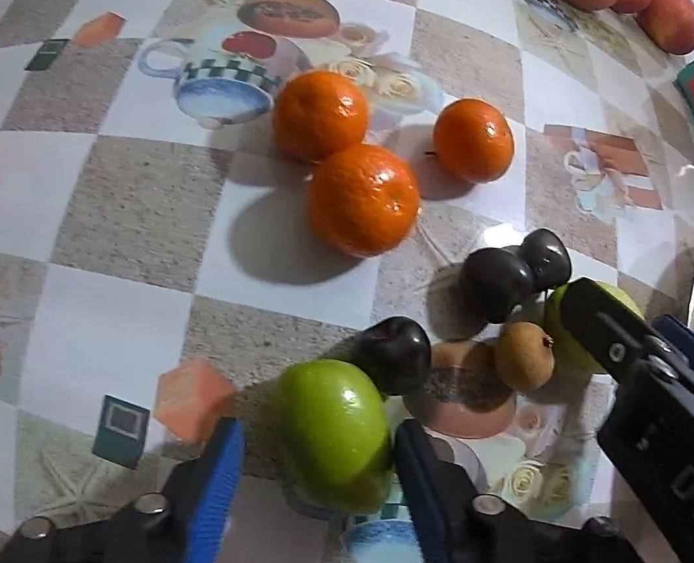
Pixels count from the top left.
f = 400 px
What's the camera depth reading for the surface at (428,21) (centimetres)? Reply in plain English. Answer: Along the camera's viewing axis, the surface at (428,21) is 19.2 cm out.
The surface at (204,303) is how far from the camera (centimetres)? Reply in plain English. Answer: The estimated depth of the surface at (204,303) from the camera is 14.1 cm.
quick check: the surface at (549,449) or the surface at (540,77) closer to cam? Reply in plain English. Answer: Between the surface at (549,449) and the surface at (540,77), the one more in the foreground is the surface at (549,449).
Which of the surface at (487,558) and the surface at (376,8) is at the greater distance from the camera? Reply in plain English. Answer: Of the surface at (487,558) and the surface at (376,8), the camera is farther from the surface at (376,8).
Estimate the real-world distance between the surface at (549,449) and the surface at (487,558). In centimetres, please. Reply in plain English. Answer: Measured point to point, the surface at (549,449) and the surface at (487,558) are 11.9 cm apart.
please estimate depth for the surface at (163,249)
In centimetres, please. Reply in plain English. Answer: The z-distance from the camera to the surface at (163,249) is 14.2 cm.
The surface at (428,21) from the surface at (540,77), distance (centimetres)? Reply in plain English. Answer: The estimated distance from the surface at (540,77) to the surface at (428,21) is 7.4 cm.
